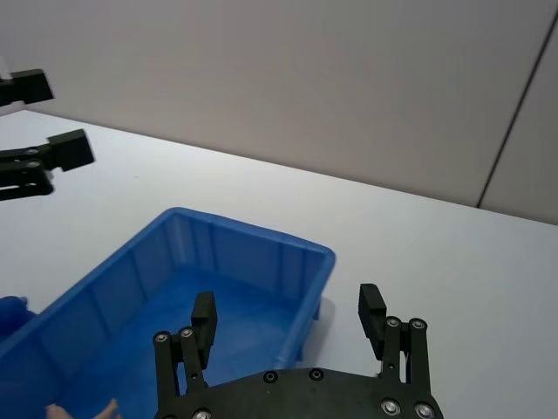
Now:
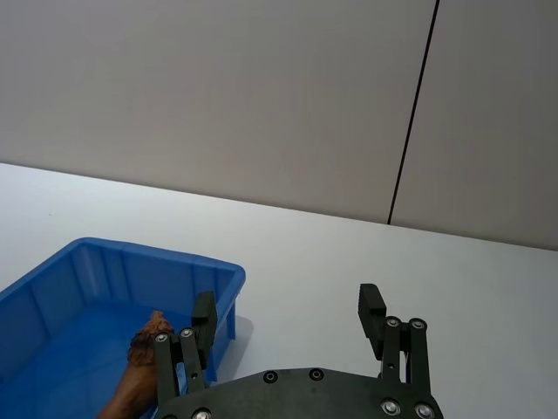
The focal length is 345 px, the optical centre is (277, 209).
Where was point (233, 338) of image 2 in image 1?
[316, 318]
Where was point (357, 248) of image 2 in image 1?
[444, 233]
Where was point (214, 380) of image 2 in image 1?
[298, 359]
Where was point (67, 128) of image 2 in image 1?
[151, 92]
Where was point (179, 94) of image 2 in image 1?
[262, 59]
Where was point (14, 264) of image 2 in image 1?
[109, 224]
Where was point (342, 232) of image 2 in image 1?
[427, 214]
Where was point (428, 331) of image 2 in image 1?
[528, 334]
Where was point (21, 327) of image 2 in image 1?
[124, 289]
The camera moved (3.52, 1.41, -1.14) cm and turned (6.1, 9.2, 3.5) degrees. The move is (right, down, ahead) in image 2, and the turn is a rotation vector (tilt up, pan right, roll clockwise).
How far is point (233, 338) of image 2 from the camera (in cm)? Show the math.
Same point in image 1: (316, 318)
Lens distortion: small
With the camera's turn undone = (316, 318) rotated by (-6.1, -9.2, -3.5) degrees = (269, 358)
Disparity in x = 269 - 233 = 36 px
Pixels from centre = 269 - 277 = -8 px
Depth = (focal length * move right - pixels from centre * move ahead) / disparity = (345 * 3.52 - (-8) * (-1.14)) / 36 = (1214.4 - 9.12) / 36 = 1205.28 / 36 = 33.5 cm
